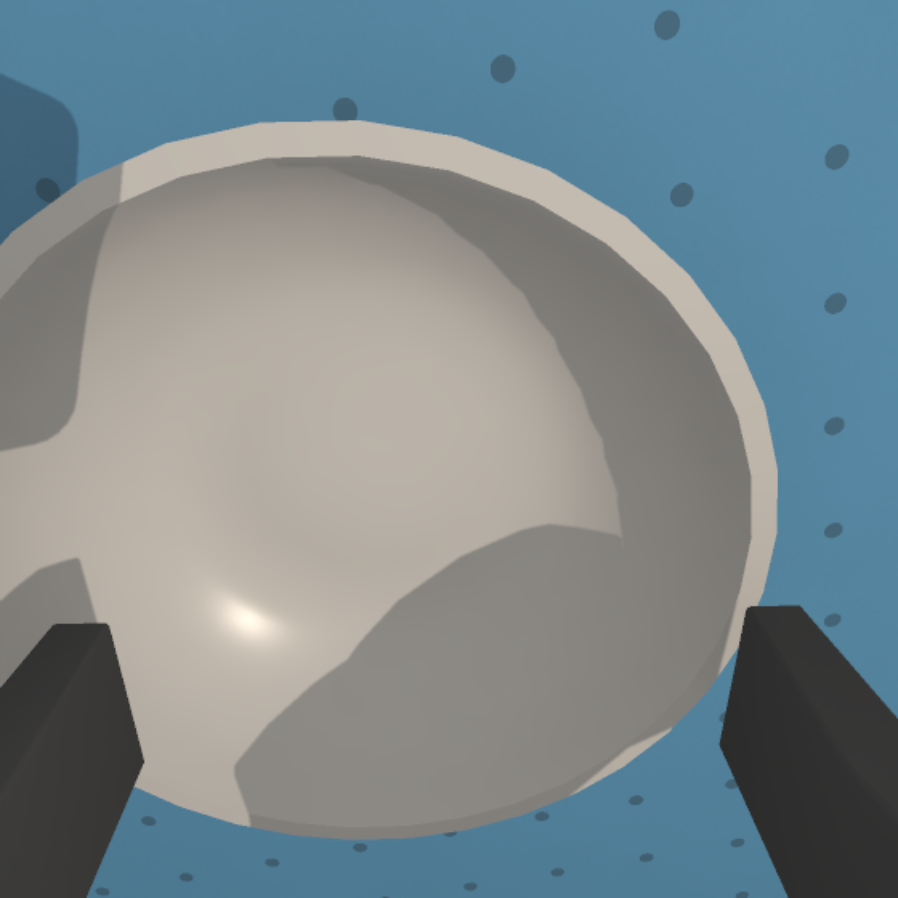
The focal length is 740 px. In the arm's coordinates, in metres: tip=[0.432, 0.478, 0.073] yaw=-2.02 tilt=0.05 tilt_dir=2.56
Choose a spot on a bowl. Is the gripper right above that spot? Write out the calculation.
Bowl: pixel (374, 473)
Going straight down, the gripper lands at: (432, 522)
Gap right in the picture ~ -0.009 m
Gap up in the picture ~ 0.010 m
Picture right, in the arm's axes = (cos(yaw), sin(yaw)) = (cos(-2.02), sin(-2.02)) = (-0.434, -0.901)
Picture up, in the arm's axes = (-sin(yaw), cos(yaw)) = (0.901, -0.434)
Move = gap right * picture right + gap up * picture up = -0.009 * (-0.434, -0.901) + 0.010 * (0.901, -0.434) = (0.013, 0.004) m
New position = tip + move = (0.432, 0.478) + (0.013, 0.004) = (0.445, 0.482) m
Distance to move = sqrt(0.013**2 + 0.004**2) = 0.014 m
Lined up (within 0.02 m)? 0.014 < 0.02, so yes
